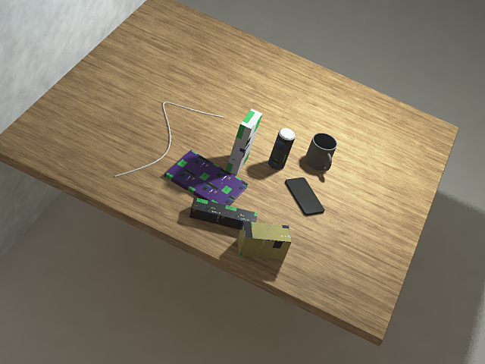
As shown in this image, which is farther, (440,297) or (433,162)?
(440,297)

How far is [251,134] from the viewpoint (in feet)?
8.300

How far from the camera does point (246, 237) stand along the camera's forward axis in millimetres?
2326

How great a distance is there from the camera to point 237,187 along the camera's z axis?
2548 mm

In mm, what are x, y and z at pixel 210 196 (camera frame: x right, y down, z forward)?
(-94, 43, 2493)

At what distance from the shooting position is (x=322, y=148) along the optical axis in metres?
2.656

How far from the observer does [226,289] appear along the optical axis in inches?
121.42

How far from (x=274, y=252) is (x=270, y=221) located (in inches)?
5.70

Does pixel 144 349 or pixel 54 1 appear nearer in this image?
pixel 54 1

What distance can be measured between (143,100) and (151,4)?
1.853 ft

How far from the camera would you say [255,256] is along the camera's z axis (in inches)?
93.87

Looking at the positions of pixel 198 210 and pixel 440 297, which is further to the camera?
pixel 440 297

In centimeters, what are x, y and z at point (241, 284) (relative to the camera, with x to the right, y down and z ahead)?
(-0.4, 37.4, 311.5)

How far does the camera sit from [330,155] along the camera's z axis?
2.658m

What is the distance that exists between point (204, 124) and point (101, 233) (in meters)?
0.668

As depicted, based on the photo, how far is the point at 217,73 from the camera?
2954mm

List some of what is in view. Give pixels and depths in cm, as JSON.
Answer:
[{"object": "box", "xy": [220, 214], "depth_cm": 241.9}]

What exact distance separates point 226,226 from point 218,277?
0.708 meters
